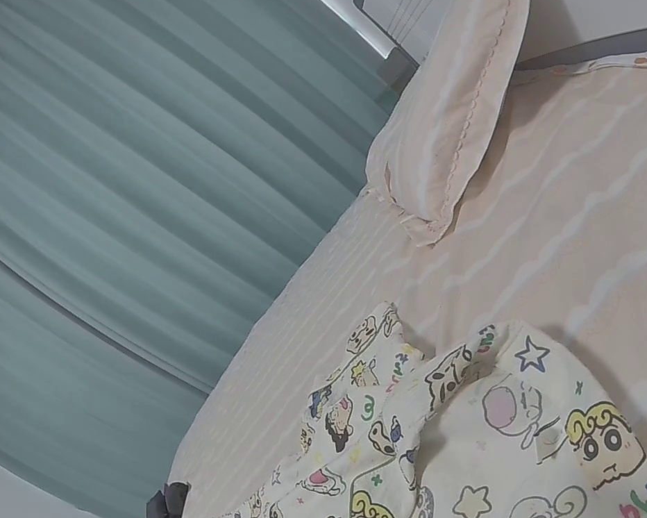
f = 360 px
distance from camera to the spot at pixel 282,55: 1.504 m.
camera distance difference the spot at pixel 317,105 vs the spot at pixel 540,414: 1.406 m.
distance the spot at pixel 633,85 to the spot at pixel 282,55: 1.455 m.
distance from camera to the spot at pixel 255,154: 1.591 m.
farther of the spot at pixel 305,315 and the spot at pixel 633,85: The spot at pixel 305,315.
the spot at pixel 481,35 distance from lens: 0.430 m.
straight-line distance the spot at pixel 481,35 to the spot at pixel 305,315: 0.613 m.
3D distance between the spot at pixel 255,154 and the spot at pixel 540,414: 1.581 m.
